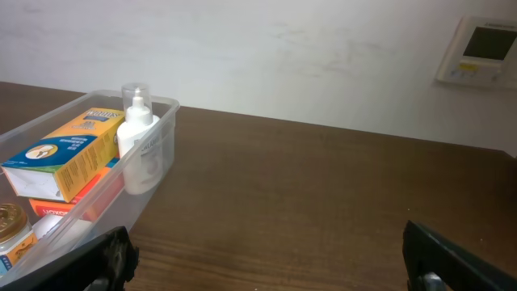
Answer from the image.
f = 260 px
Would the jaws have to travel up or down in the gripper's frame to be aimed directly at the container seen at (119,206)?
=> down
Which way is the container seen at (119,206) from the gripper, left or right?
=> left
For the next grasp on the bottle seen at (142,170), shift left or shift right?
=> left
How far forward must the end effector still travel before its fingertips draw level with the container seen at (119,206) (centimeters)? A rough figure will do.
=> about 14 cm
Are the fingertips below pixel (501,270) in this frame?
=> no
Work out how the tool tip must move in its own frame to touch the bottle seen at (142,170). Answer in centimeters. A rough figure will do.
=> 13 cm to the left; 8 cm down; 19 cm forward
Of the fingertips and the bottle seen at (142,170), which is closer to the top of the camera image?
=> the bottle seen at (142,170)
